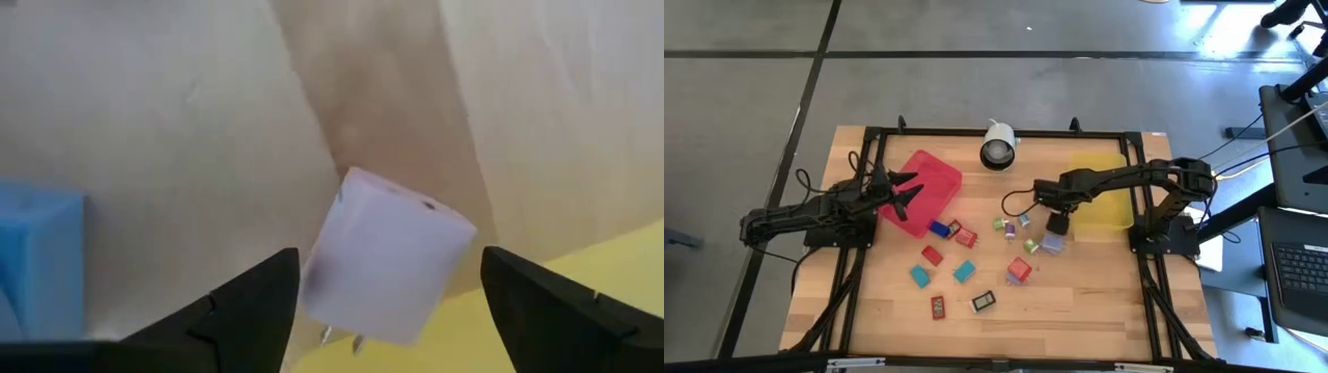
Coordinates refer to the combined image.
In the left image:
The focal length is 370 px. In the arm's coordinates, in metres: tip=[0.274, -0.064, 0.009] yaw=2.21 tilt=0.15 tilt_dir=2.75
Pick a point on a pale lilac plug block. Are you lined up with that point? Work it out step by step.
Pale lilac plug block: pixel (385, 259)
Where the gripper would land: (398, 265)
Error right in the image ≈ -0.005 m
Error up in the image ≈ 0.005 m
Image right, in the arm's axes = (cos(yaw), sin(yaw)) = (cos(2.21), sin(2.21)) = (-0.597, 0.803)
Image up, in the arm's axes = (-sin(yaw), cos(yaw)) = (-0.803, -0.597)
Move = error right · image right + error up · image up = -0.005 · (-0.597, 0.803) + 0.005 · (-0.803, -0.597) = (-0.001, -0.007) m
Target = tip + move = (0.274, -0.064) + (-0.001, -0.007) = (0.273, -0.071) m
Length of the move = √((-0.001)² + (-0.007)²) = 0.007 m
Lined up (within 0.02 m)? 0.007 < 0.02, so yes
